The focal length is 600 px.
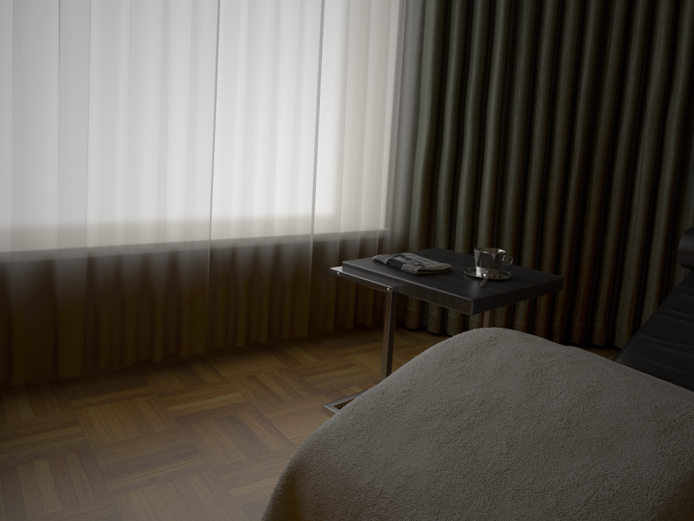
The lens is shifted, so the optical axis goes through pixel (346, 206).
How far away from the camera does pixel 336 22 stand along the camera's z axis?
8.30ft

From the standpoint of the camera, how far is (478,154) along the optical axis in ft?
9.00

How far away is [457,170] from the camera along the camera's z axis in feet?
9.15

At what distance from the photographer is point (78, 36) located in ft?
6.42

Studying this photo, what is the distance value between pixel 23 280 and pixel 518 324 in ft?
6.63

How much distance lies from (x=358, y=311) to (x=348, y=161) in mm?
708

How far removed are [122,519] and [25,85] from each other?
1317mm

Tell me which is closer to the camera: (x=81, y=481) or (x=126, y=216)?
(x=81, y=481)

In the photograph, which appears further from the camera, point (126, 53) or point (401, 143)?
point (401, 143)

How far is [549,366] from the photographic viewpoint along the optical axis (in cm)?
117

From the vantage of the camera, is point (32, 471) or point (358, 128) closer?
point (32, 471)

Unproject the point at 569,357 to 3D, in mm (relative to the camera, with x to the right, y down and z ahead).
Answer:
(457, 309, 1230)

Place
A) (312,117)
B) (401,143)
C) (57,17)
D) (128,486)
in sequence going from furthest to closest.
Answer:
(401,143), (312,117), (57,17), (128,486)

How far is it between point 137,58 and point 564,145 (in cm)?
179

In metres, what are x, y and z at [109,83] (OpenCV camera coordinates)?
(-0.81, -0.42, 2.04)

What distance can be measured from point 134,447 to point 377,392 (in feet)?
3.01

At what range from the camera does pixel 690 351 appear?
164cm

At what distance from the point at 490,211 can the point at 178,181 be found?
4.43ft

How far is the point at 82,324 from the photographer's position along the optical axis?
6.86 ft

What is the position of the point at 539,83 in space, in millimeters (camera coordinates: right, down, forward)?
(841, -540, 2619)

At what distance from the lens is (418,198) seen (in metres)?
2.79

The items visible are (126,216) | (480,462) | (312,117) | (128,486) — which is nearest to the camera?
(480,462)

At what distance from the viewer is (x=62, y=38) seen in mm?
1935
